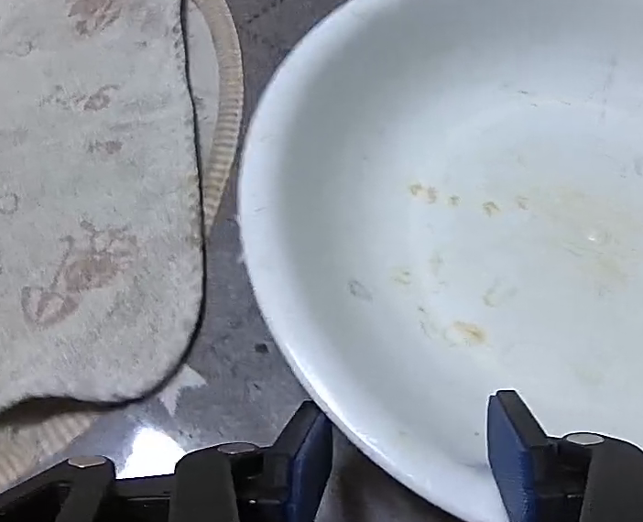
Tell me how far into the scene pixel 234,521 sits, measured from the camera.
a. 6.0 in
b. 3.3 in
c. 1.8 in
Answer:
b.
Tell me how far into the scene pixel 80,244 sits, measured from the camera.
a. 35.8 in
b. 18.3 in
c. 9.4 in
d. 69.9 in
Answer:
c.
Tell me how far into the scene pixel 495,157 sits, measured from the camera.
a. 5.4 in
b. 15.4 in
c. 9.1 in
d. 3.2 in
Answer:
c.
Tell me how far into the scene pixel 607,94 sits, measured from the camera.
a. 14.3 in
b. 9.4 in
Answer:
b.
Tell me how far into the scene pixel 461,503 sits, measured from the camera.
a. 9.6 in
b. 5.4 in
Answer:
b.
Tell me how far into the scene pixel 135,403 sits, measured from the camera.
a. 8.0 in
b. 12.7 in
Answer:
a.
